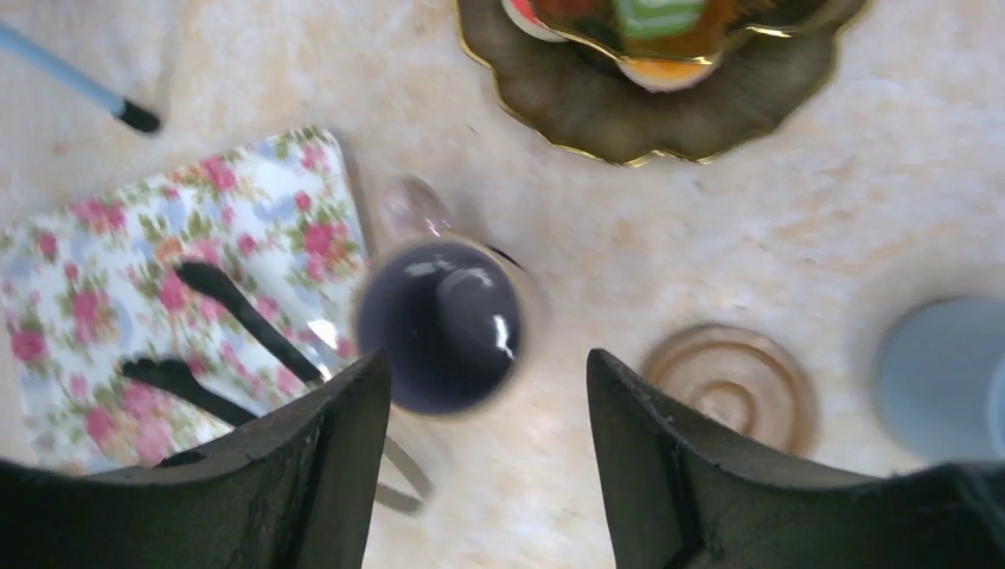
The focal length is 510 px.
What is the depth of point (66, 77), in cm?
33.9
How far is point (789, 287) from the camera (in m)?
0.321
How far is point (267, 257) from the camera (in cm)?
37.3
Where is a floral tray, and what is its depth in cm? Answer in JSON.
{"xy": [253, 210], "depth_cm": 37.6}
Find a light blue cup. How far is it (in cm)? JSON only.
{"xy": [940, 372], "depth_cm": 26.4}
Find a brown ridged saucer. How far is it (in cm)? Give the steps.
Location: (721, 368)
Opposite edges: (668, 340), (814, 418)
Size in pixels = √((814 − 668)² + (418 − 340)²) = 166 px
Physical size ≈ 9.9 cm
Distance = focal length × physical size / size in pixels = 510 × 9.9 / 166 = 30.4 cm
